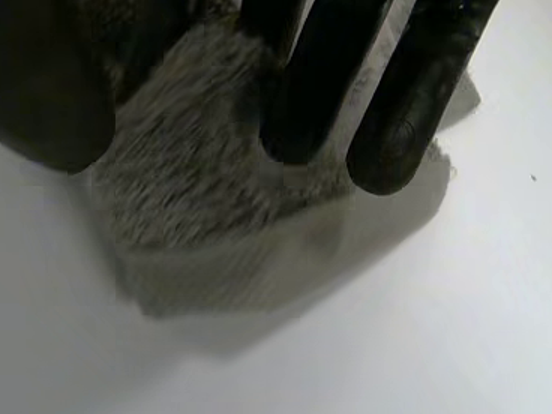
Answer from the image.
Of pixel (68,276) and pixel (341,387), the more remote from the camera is pixel (341,387).
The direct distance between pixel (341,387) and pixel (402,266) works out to 0.058 m.
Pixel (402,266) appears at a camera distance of 0.218 m.
